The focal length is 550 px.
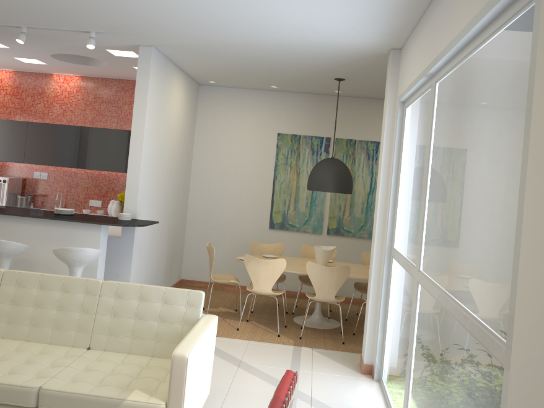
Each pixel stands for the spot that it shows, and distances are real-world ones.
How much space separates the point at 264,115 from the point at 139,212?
3.02 meters

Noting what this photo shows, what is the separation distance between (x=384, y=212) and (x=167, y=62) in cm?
335

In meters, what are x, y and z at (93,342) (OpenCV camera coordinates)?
(-1.31, 1.01, 4.08)

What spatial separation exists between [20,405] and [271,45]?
395 cm

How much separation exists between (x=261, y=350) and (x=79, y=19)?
384cm

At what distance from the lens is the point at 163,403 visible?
3.30 metres

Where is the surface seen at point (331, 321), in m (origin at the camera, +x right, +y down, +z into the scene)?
(0.79, 1.55, 7.39)

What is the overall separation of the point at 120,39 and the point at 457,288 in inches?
184

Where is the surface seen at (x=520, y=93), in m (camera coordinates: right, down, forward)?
(0.98, -0.44, 2.15)

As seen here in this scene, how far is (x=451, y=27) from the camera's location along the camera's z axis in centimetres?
317

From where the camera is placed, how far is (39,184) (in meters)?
8.90

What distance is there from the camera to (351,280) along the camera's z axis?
28.0ft

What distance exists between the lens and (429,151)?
382 cm

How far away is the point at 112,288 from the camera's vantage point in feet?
13.7

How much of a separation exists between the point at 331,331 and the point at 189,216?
3056 mm

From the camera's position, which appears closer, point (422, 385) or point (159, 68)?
point (422, 385)

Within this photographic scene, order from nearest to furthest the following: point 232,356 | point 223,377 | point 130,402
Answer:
point 130,402, point 223,377, point 232,356

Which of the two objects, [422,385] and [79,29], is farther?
[79,29]

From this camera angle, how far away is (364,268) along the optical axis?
293 inches

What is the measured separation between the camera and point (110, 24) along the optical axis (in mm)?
5360

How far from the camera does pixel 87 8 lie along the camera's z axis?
16.0 feet

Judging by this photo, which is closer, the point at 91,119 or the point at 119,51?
the point at 119,51

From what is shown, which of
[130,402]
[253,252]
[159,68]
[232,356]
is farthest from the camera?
[253,252]
